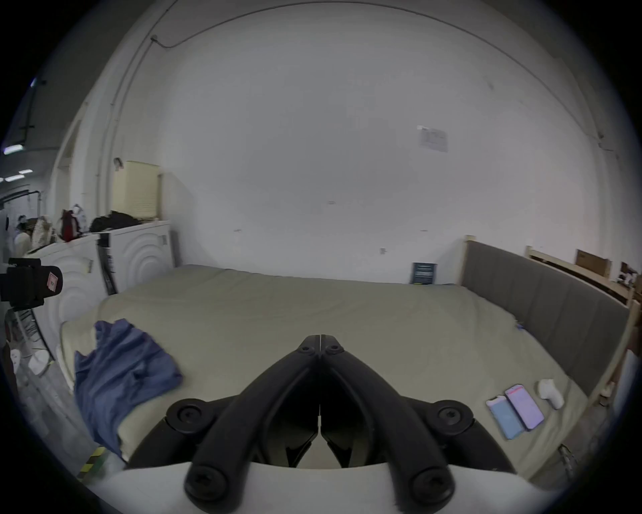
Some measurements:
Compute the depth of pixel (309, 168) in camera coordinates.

1.124 m

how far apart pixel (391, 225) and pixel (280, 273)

0.811 m

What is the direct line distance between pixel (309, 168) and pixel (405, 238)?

0.766 m

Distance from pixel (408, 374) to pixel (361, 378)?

0.504 m

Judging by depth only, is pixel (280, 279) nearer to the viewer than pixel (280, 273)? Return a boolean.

true

